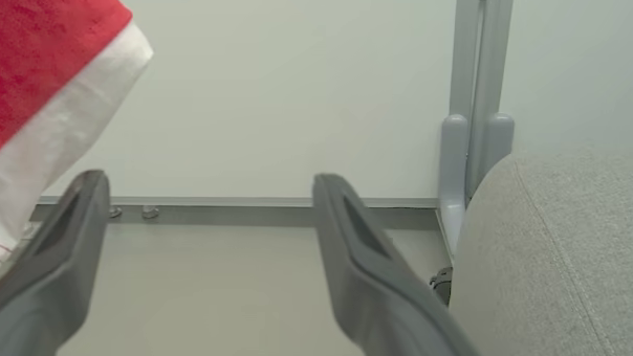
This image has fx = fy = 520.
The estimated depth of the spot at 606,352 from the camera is 35.2 cm.
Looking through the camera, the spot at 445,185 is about 94.3 cm away.
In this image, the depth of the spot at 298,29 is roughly 83.4 cm.
